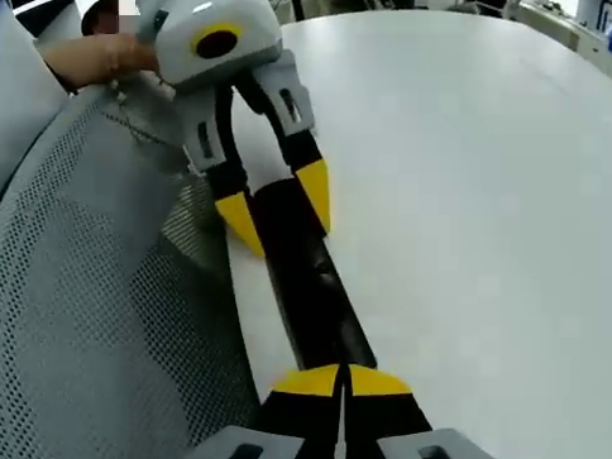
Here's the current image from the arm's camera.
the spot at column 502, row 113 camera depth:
229 mm
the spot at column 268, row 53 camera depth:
138 mm
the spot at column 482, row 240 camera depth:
157 mm
